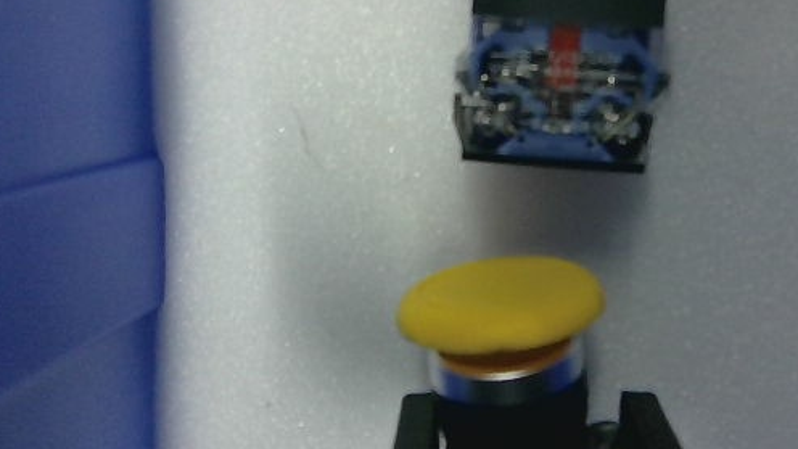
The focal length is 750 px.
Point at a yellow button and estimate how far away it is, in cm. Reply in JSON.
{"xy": [504, 303], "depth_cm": 13.8}
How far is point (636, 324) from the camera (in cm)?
16.4
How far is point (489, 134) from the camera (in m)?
0.130
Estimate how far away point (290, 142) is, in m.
0.161
